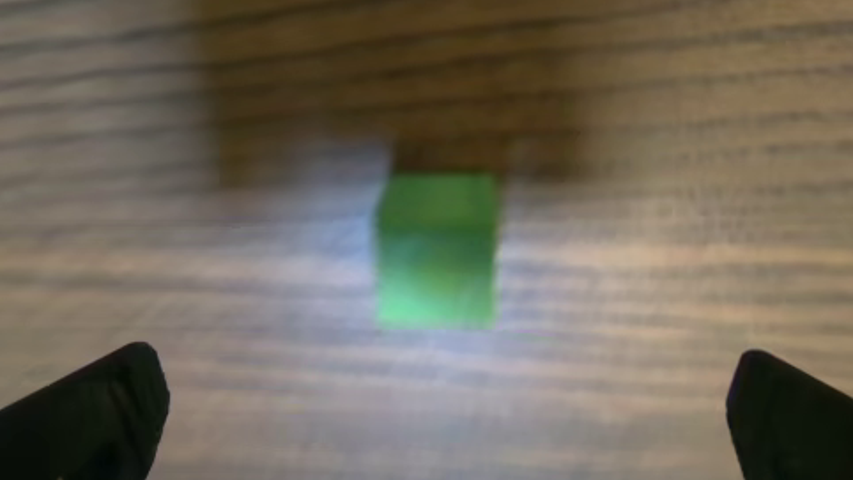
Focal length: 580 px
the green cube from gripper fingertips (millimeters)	30
